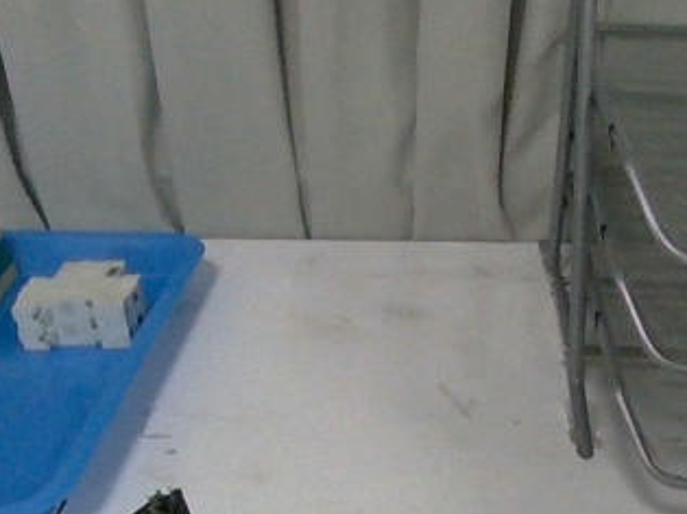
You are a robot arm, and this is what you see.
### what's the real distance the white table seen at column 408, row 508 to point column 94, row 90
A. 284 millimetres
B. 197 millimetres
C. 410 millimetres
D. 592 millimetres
C. 410 millimetres

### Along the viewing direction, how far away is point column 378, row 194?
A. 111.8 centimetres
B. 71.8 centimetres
B. 71.8 centimetres

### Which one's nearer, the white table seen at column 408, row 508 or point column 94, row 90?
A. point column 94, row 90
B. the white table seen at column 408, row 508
B. the white table seen at column 408, row 508

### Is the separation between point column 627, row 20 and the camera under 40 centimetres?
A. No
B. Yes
A. No

